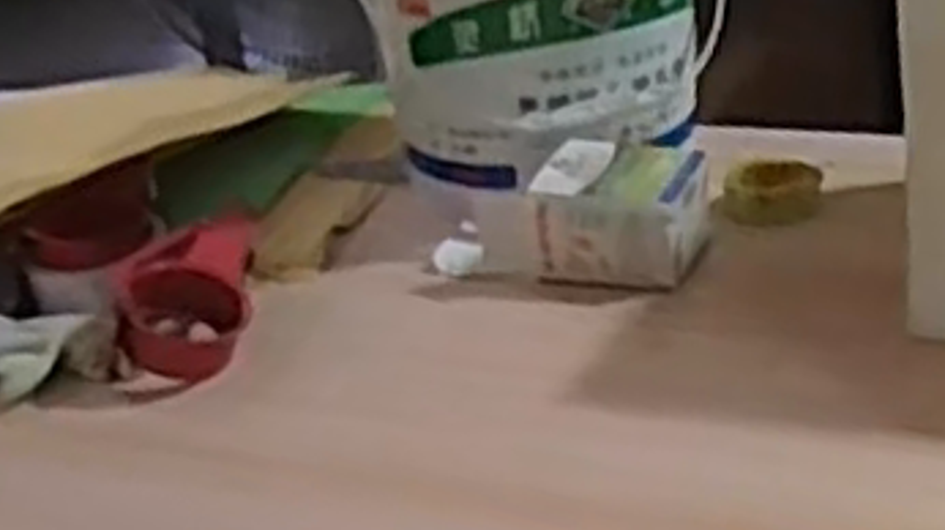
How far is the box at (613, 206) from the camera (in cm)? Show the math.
Endpoints: (530, 214), (709, 214)
Physical span ≈ 11.1 cm
Apparent span = 709 - 530 = 179 px
Focal length ≈ 1710 px
Depth = focal length · physical span / apparent span = 1710 · 11.1 / 179 = 106.0 cm
